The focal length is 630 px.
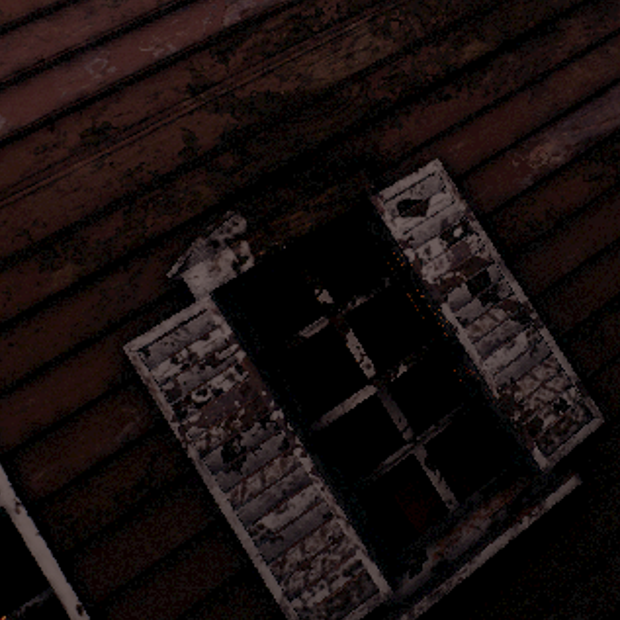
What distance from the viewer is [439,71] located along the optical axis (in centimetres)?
272

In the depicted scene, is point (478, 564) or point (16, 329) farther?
point (16, 329)

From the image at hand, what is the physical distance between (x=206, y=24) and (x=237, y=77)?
0.27 m

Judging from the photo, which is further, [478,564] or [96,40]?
[96,40]

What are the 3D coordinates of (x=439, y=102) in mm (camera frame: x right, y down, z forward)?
(591, -954, 2728)

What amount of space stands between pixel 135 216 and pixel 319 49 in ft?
3.48

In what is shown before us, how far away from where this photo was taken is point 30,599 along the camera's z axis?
276 centimetres

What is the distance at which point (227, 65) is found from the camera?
8.96ft

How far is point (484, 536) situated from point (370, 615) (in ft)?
1.75

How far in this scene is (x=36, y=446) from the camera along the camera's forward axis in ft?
8.85

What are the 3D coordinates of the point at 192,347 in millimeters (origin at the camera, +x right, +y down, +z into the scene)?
(-433, 126, 2635)

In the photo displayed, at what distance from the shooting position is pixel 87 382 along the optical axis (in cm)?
269

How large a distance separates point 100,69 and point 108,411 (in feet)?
4.57

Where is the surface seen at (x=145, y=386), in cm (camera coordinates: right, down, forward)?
(-61, 28, 270)

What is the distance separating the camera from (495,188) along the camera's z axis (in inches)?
107

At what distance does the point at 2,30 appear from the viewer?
2717 millimetres

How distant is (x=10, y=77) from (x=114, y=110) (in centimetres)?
41

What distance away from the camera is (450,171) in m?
2.71

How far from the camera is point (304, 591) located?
263 centimetres

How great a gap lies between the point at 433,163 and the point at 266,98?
78 cm
